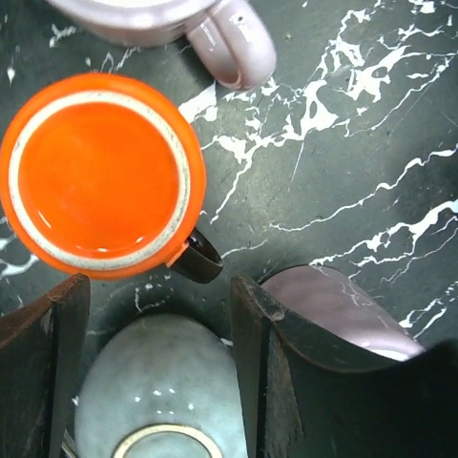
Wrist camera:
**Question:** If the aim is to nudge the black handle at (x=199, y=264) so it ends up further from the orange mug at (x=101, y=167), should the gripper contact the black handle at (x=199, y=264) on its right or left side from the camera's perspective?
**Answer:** left

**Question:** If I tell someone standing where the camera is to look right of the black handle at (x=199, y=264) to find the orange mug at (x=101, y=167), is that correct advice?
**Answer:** no

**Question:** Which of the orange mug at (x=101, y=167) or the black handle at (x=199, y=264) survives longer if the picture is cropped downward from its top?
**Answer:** the black handle

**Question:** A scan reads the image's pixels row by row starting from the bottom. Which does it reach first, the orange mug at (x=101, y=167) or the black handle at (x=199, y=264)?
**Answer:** the black handle

